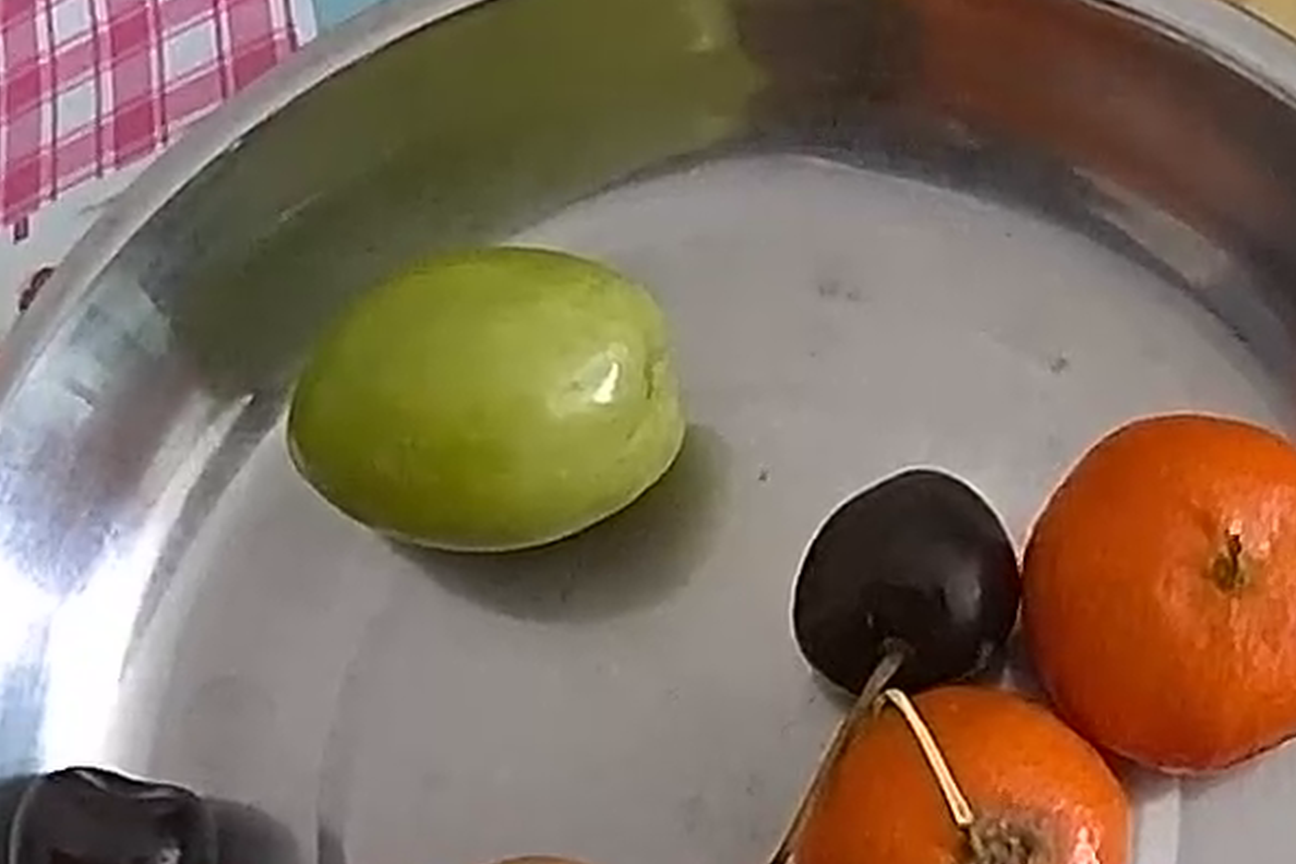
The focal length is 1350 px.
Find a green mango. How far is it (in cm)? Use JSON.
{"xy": [496, 402], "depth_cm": 15.9}
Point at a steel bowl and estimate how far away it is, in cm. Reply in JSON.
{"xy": [956, 195], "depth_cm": 17.8}
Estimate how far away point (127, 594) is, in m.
0.198
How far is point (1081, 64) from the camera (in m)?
0.157
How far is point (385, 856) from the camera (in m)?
0.182
